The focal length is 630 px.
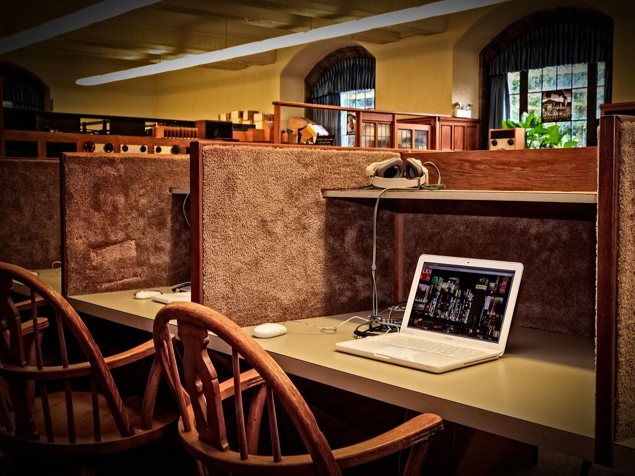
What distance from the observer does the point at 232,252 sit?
4.98 ft

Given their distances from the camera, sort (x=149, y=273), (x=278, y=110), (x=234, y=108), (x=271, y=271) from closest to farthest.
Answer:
(x=271, y=271) → (x=149, y=273) → (x=278, y=110) → (x=234, y=108)

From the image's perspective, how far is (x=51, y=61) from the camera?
40.1 ft

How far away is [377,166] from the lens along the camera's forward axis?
1594 mm

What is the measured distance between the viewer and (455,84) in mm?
8280

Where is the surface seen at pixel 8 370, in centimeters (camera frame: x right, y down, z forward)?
(-63, 27, 130)

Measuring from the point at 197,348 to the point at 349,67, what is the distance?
9.78 m

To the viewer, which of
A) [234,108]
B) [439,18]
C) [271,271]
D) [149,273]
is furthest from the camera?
[234,108]

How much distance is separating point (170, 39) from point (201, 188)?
9165mm

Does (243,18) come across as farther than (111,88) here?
No

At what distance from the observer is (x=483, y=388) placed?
40.8 inches

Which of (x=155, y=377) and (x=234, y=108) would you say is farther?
(x=234, y=108)

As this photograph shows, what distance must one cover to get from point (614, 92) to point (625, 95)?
0.13m

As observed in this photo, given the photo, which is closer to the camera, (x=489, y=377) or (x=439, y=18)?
(x=489, y=377)

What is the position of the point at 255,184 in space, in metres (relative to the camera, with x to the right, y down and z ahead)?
(-0.15, -0.13, 1.54)

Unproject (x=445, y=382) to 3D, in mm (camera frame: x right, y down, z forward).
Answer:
(216, 245, 1068)

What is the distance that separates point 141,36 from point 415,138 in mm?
4573

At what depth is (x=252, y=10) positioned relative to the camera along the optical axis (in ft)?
26.7

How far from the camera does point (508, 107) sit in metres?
8.52

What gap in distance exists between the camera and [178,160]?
7.14ft

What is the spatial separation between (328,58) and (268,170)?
30.7 ft

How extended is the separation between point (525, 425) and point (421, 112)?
8.14 m

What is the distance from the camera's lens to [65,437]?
1.35 m
